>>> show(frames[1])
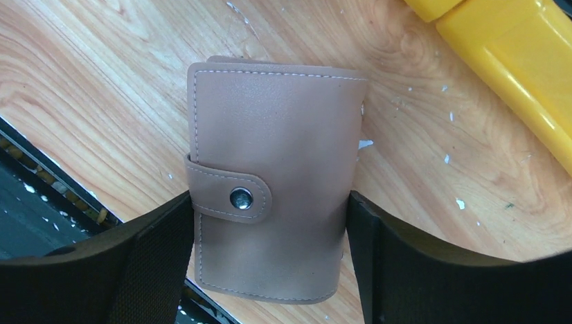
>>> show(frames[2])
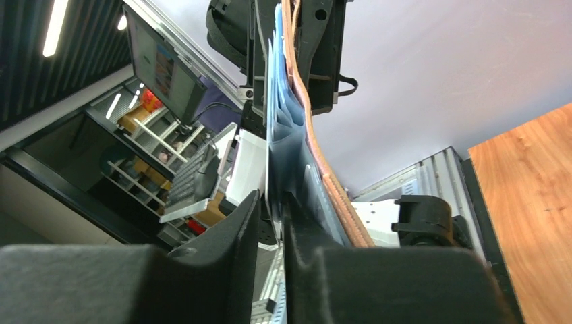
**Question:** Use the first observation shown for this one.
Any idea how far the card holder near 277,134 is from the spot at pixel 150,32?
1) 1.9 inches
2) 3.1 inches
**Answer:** 2

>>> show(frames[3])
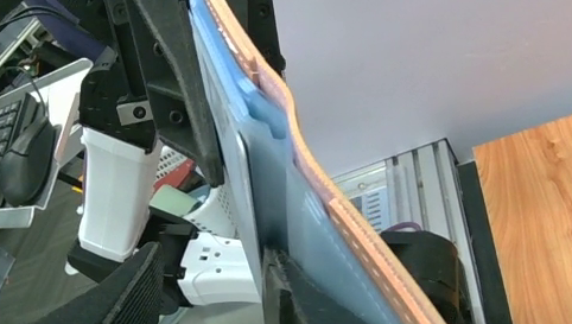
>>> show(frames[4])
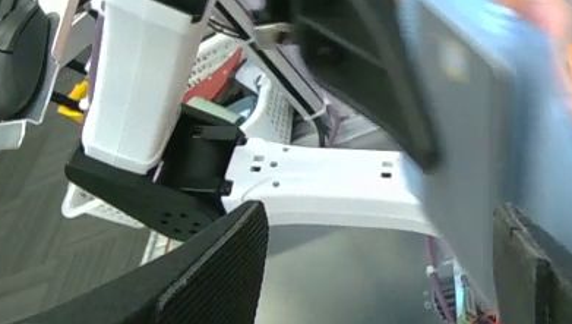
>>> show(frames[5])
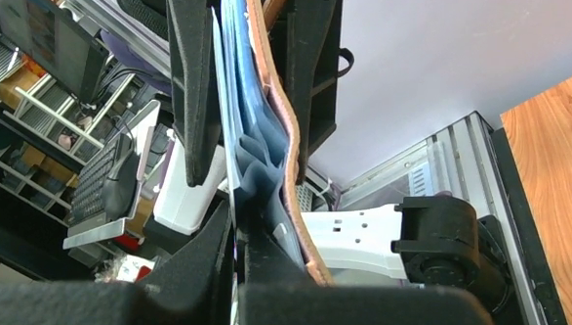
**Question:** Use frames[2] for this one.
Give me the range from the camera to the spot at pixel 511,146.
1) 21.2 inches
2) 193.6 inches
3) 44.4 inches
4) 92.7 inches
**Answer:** 1

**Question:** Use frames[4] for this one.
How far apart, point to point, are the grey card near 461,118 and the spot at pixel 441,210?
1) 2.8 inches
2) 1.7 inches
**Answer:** 2

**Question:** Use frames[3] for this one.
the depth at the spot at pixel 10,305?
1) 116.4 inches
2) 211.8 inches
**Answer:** 1

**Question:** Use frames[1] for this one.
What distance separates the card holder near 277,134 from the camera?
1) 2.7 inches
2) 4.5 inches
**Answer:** 2

